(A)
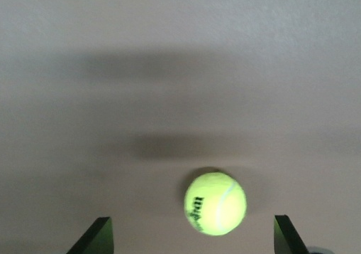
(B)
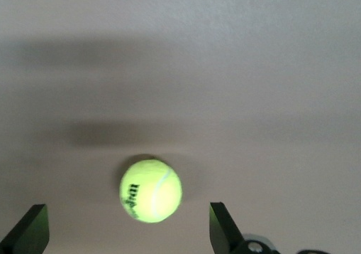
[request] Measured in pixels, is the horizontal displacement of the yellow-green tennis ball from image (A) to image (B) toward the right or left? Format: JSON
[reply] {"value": "left"}
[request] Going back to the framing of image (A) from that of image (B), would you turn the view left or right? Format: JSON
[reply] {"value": "left"}
